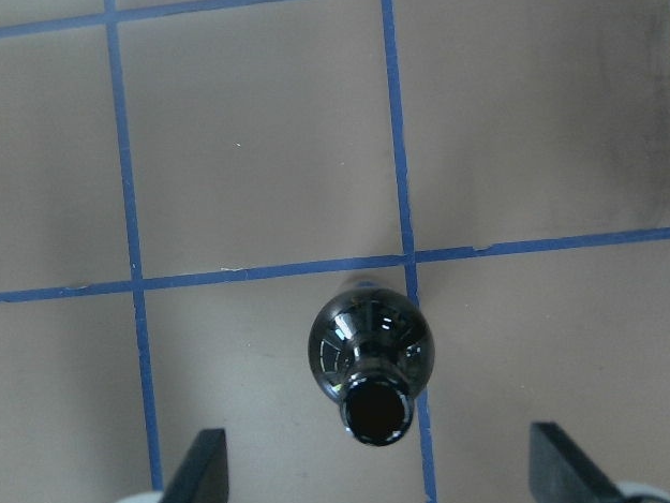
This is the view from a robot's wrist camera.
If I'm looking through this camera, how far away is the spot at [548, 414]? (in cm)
42.3 centimetres
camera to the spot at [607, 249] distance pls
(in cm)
41.6 centimetres
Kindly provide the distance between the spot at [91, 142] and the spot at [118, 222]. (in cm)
7.6 centimetres
